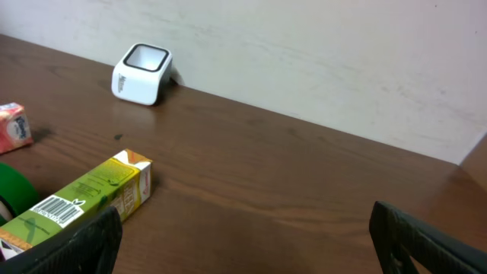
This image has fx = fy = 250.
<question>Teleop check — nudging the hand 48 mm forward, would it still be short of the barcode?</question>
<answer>Yes.</answer>
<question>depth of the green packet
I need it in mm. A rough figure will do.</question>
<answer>231 mm.</answer>
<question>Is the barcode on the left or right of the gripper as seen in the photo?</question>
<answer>Left.</answer>
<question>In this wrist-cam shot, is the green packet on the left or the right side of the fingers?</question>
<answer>Left.</answer>
